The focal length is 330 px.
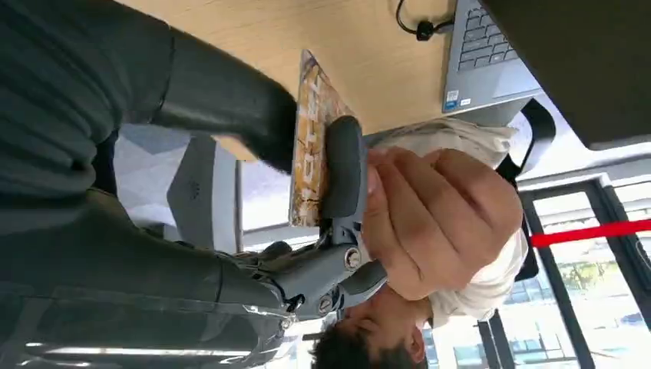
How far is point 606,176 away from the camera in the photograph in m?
2.799

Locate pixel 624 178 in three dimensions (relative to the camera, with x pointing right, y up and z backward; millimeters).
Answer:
(2487, 68, -2740)

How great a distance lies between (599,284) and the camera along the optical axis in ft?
8.937

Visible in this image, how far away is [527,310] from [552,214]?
33.75 inches

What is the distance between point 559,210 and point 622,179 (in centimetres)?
52.7

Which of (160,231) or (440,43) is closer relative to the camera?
(440,43)

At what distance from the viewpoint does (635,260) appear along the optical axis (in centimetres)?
269.3

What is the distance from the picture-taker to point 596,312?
105.04 inches

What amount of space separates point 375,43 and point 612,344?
3399mm

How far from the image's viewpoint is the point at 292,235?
3.365 metres

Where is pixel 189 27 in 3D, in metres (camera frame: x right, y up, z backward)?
(-0.147, 0.171, -0.353)

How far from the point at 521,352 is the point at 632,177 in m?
1.710

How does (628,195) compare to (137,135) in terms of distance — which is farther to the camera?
(628,195)

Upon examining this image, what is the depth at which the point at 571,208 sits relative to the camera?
9.398ft

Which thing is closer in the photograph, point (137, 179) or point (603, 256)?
point (137, 179)

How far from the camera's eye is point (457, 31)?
1.305 feet

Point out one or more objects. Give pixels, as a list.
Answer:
- card (309,146)

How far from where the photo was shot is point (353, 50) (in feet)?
1.364
